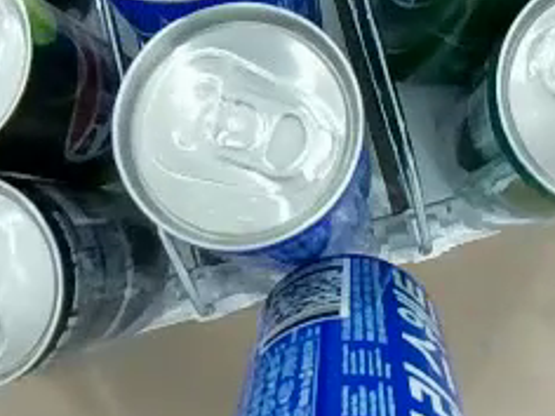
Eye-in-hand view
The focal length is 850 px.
[request] How wide is the blue Pocari can at (238, 137), for grasping purposes? Answer in m.
[reply] 0.051 meters.
[request] Where along the depth axis is the blue Pocari can at (238, 137), counting from the camera? Answer in m.
[reply] 0.170 meters.
